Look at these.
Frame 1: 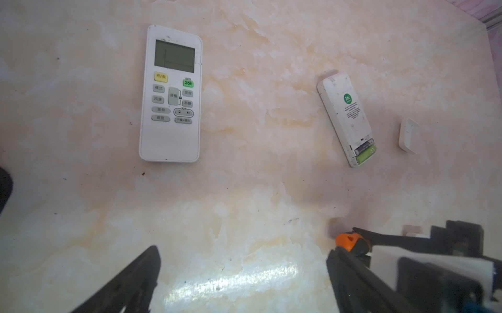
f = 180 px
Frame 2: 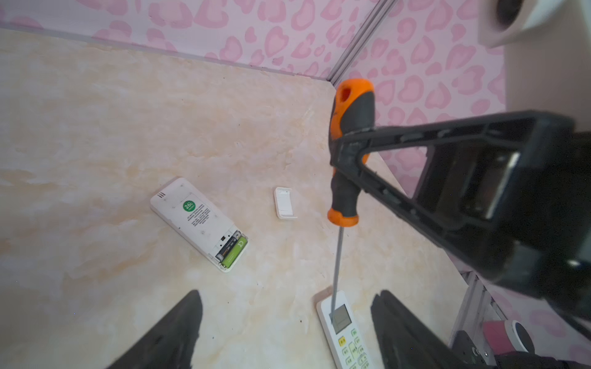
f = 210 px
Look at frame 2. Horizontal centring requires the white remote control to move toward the right.
